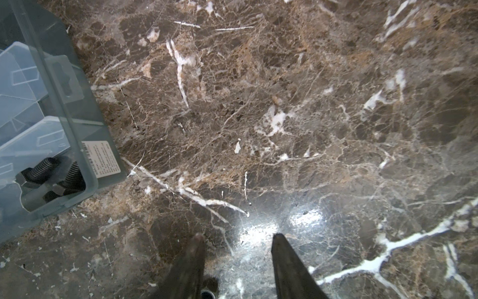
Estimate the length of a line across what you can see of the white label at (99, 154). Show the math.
Actual size ≈ 3.5 cm
Opposite edges: (94, 141), (109, 175)
Apparent size = √((109 - 94)² + (175 - 141)²) = 37 px
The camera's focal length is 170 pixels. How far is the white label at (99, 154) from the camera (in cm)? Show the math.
Distance = focal length × actual size / apparent size = 170 × 3.5 / 37 = 16.1 cm
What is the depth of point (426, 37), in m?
0.151
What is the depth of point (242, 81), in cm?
17.4
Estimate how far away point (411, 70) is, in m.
0.154
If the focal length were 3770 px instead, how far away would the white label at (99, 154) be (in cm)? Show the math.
Distance = focal length × actual size / apparent size = 3770 × 3.5 / 37 = 356.6 cm
